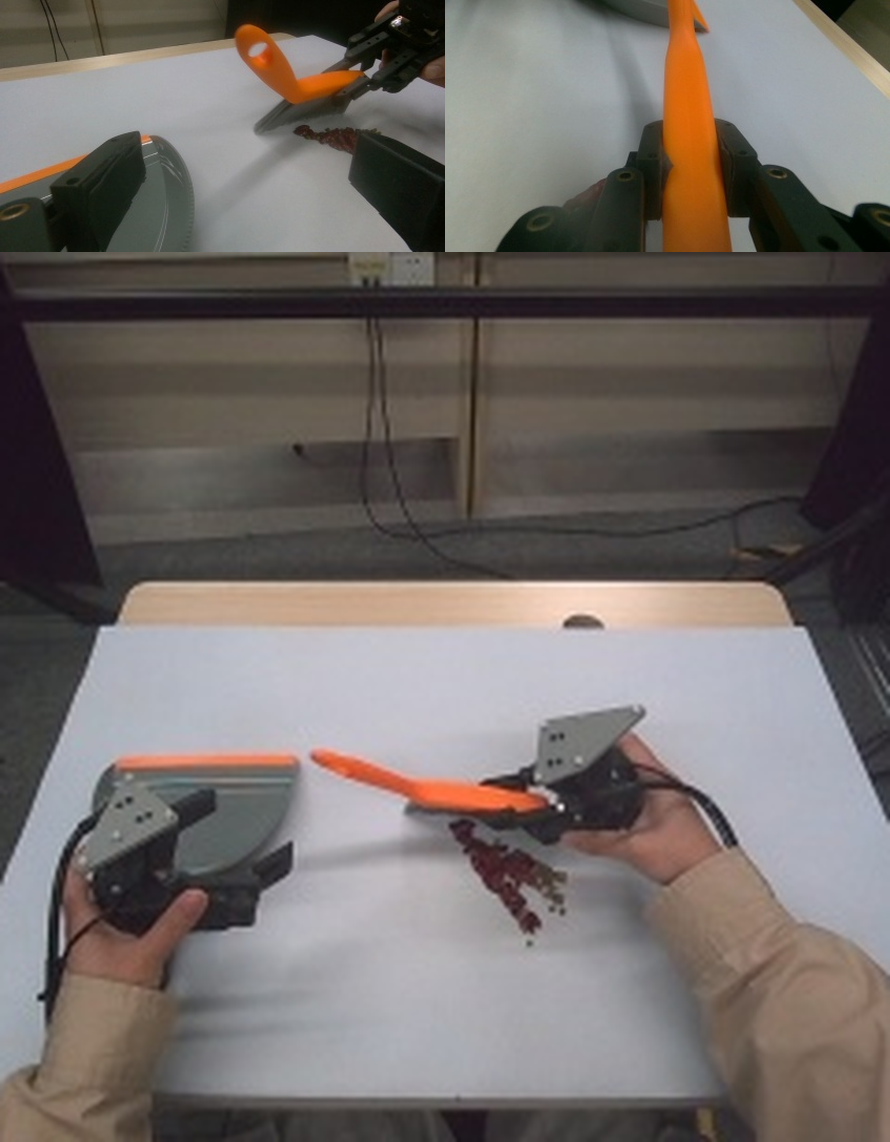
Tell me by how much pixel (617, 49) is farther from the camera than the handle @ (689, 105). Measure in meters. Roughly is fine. 0.13 m
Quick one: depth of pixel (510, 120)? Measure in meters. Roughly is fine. 0.15 m
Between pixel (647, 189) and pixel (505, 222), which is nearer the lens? pixel (647, 189)
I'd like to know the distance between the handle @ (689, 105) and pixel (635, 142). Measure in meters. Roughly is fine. 0.08 m
